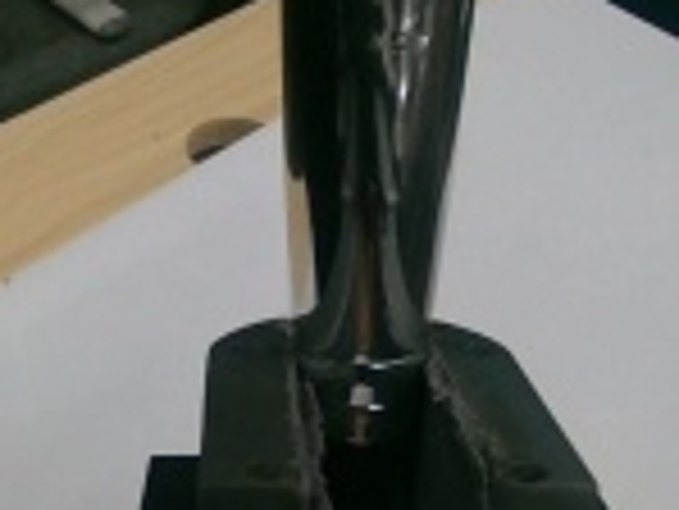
Q: Need the farther of the spot at (125, 216) and the spot at (325, 134) from the camera.
A: The spot at (125, 216).
Q: Need the farther of the spot at (29, 257) and the spot at (380, 93) from the camera.
A: The spot at (29, 257).
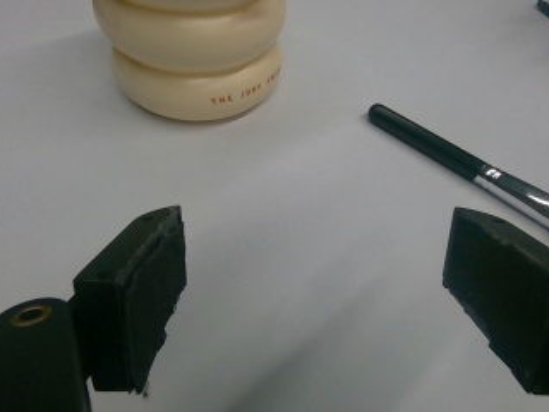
Q: Need the farther of the spot at (450, 361) and the spot at (84, 64) from the camera.
A: The spot at (84, 64).
Q: Need the farther of the spot at (313, 146) and the spot at (534, 330) from the camera.
A: The spot at (313, 146).
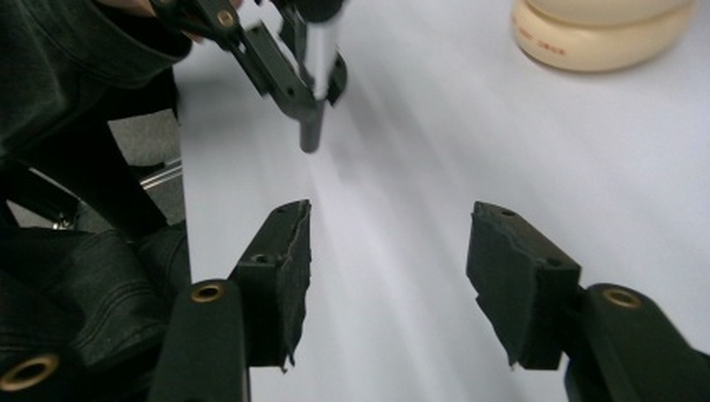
Q: Need the farther of the spot at (437, 106) and the spot at (632, 226) from the camera.
A: The spot at (437, 106).
Q: Need the farther of the spot at (166, 376) and the spot at (357, 210) from the camera.
A: The spot at (357, 210).
